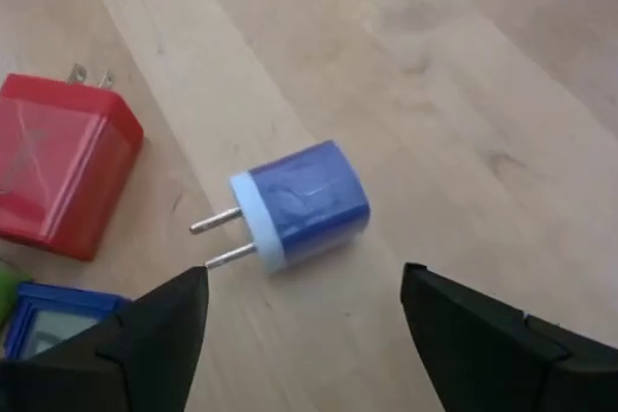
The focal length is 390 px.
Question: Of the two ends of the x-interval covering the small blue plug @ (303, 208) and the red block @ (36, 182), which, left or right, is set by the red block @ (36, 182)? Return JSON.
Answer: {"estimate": "left"}

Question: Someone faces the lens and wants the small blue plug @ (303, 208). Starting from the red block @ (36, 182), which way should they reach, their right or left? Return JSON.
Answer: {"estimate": "left"}

